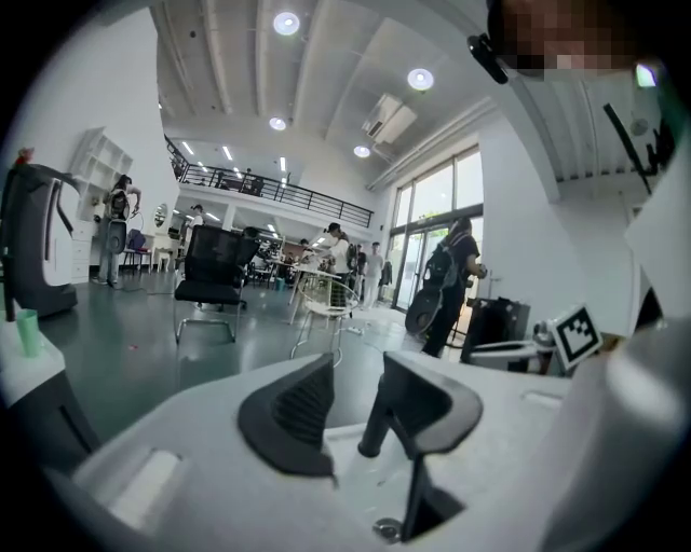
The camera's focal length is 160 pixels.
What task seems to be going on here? Moving a gripper through a room
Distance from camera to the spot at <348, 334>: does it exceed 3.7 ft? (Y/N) Y
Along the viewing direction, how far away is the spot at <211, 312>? 5.0 ft
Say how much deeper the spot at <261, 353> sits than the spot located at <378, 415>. 3.1 ft
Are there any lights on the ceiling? Yes, several round lights are glowing on the ceiling.
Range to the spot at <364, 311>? 11.7 ft
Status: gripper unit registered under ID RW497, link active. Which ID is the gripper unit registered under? The gripper unit is registered under ID RW497.
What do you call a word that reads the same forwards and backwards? It is called a palindrome.
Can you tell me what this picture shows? A fisheye view past dark gripper jaws shows a bright, high-ceilinged room with chairs, tables, several people and a railed upper level.
